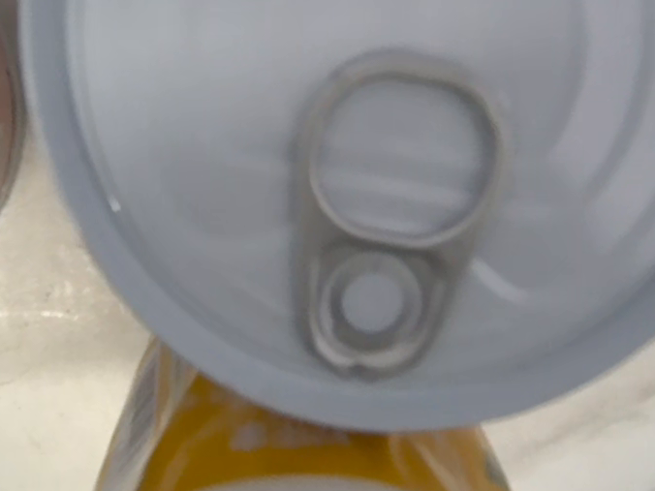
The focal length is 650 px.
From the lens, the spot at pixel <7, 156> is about 11.5 centimeters away.
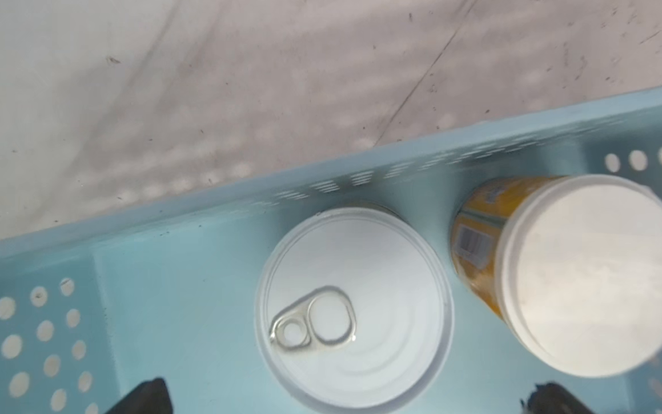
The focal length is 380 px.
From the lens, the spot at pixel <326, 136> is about 20.6 centimeters away.
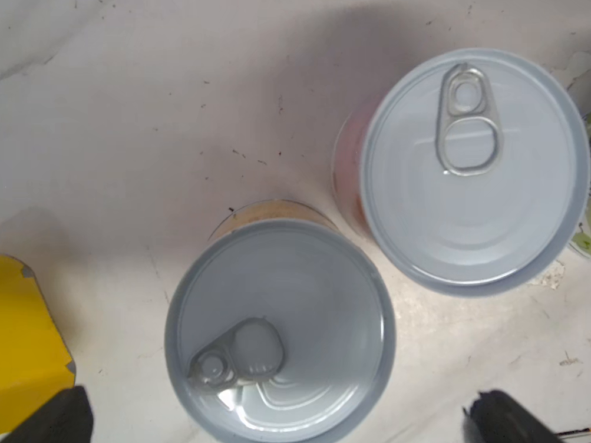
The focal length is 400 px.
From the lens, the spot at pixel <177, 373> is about 13.3 centimeters away.
